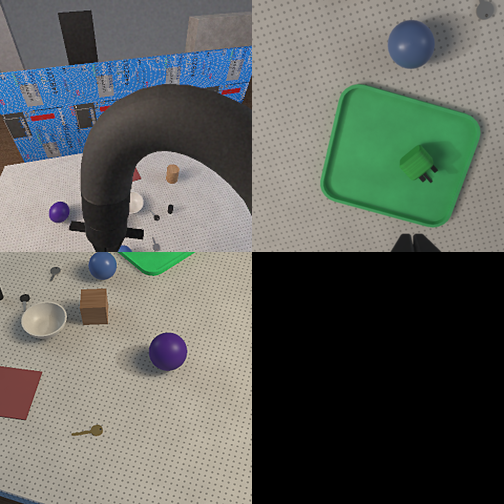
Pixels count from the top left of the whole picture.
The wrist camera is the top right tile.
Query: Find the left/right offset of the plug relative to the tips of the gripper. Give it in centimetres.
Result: Should be 2.7 centimeters to the right.
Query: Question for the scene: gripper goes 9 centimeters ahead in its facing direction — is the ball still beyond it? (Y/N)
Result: Y
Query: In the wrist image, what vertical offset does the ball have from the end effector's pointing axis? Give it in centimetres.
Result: Go 14.1 centimeters up.
